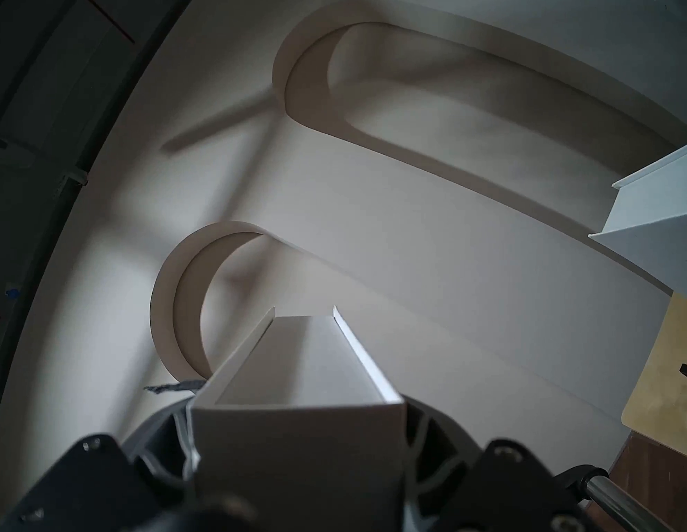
(1) Estimate the distance that separates point (x=78, y=185) and point (x=462, y=91). Report lengths in metres. Answer in JSON.
Solution: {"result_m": 2.12}
(2) Estimate the distance that separates point (x=487, y=282) and point (x=136, y=232). Report lengths in metres. Answer in JSON.
Solution: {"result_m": 1.62}
(3) Estimate the distance that separates point (x=340, y=104) and point (x=253, y=53). Report lengths in metres. Answer in JSON.
Solution: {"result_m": 0.51}
